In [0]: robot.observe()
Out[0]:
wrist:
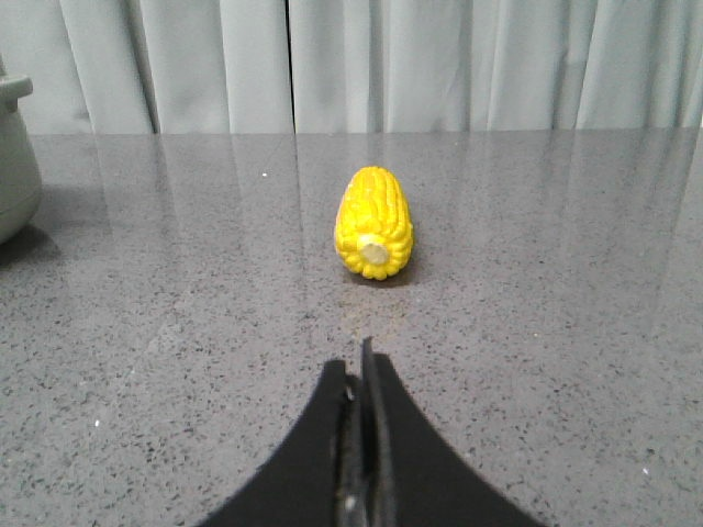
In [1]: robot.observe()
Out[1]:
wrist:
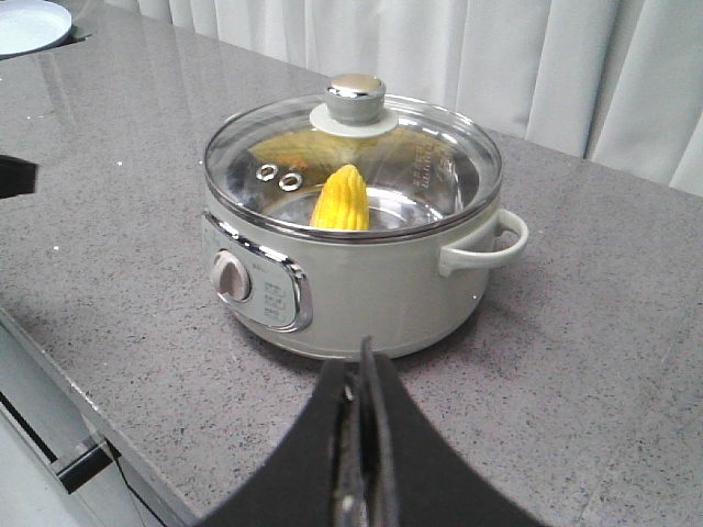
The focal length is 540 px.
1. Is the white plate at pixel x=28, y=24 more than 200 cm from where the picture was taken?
no
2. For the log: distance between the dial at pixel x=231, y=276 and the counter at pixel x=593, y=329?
roughly 31.4 cm
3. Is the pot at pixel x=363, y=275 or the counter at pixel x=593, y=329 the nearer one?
the pot
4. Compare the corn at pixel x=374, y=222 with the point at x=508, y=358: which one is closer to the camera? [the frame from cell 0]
the point at x=508, y=358
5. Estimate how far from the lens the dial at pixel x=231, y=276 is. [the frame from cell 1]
roughly 39.1 cm
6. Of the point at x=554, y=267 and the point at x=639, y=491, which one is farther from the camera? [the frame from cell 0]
the point at x=554, y=267
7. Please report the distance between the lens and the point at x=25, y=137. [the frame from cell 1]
roughly 75.7 cm
